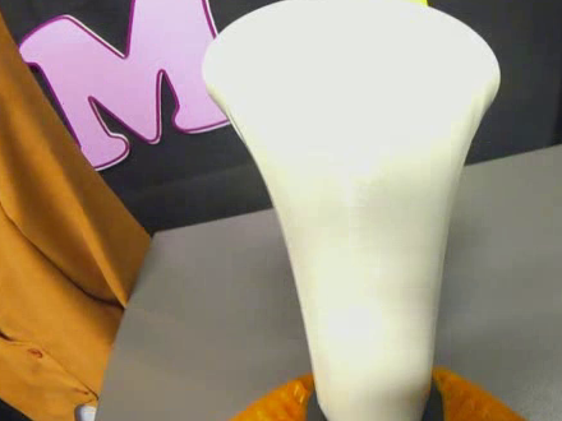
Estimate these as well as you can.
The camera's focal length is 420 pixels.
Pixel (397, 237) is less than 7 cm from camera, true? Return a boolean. False
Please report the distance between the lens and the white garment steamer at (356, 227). Roughly 11.5 cm
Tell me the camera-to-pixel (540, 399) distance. Roughly 17.7 cm
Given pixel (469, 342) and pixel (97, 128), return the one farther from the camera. Pixel (97, 128)
